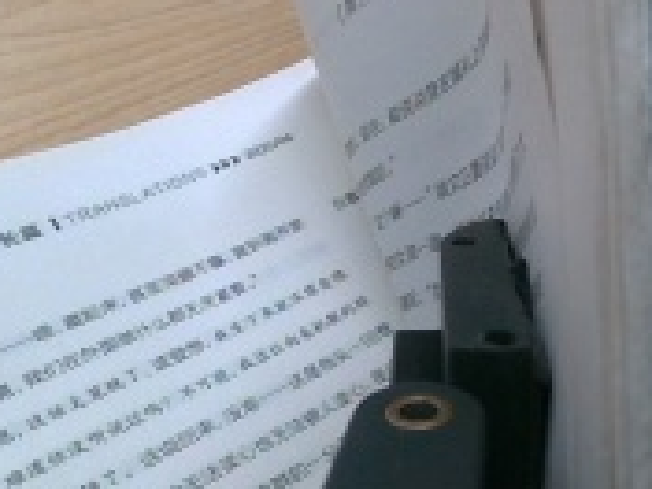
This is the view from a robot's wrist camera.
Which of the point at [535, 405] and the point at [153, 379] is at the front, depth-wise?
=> the point at [535, 405]
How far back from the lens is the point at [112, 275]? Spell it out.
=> one hundred fifty-seven millimetres
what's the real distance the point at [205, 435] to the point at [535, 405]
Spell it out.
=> seventy-four millimetres
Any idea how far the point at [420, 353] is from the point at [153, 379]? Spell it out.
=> sixty-five millimetres
